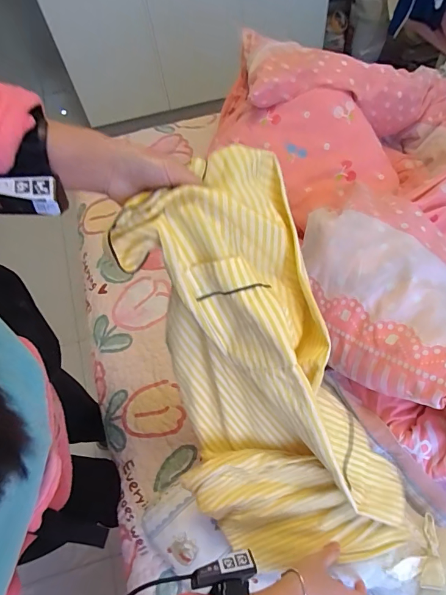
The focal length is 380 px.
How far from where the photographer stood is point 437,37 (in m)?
1.641

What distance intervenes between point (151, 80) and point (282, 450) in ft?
6.271

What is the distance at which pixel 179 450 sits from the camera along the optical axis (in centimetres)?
73.5

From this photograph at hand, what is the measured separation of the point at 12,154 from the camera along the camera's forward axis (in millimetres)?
393

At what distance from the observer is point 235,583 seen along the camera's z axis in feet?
1.182

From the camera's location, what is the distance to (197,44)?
5.904 feet

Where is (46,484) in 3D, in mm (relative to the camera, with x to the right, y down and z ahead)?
(-156, 168, 325)

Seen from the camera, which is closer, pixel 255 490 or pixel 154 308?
pixel 255 490

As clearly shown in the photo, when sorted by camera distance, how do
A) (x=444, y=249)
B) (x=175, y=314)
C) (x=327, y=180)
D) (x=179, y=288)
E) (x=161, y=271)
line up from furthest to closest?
1. (x=161, y=271)
2. (x=327, y=180)
3. (x=444, y=249)
4. (x=175, y=314)
5. (x=179, y=288)

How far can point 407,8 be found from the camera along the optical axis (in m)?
1.692

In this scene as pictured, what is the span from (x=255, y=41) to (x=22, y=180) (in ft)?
2.865

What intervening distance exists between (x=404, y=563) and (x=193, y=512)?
1.085ft

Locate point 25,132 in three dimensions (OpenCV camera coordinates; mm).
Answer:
(-174, -140, 391)

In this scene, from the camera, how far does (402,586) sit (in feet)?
1.459

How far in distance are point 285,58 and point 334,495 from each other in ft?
2.827

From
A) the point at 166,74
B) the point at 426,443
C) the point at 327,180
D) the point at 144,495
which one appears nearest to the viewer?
the point at 426,443

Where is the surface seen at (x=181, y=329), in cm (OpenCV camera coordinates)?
(-5.1, 4.5, 48.4)

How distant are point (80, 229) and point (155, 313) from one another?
344 mm

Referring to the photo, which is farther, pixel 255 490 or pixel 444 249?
pixel 444 249

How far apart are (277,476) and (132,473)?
356mm

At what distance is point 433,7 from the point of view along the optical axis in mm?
1544

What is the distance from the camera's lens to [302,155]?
2.860 ft

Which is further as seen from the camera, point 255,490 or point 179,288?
point 255,490
